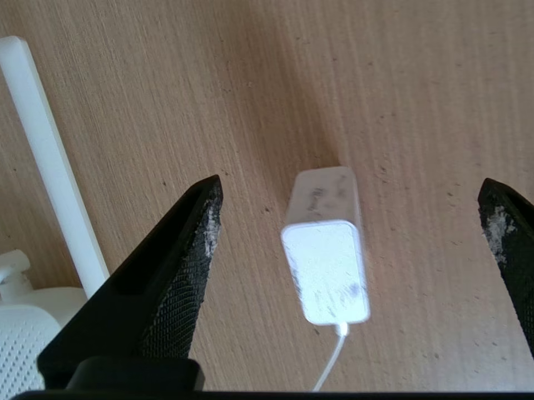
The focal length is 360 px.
Q: Give me the longest visible dimension of the white adapter. Give it in metres. No need to be exact.
A: 0.07 m
Q: What gripper opening do I need for the white adapter in metres? No need to be exact.
A: 0.03 m
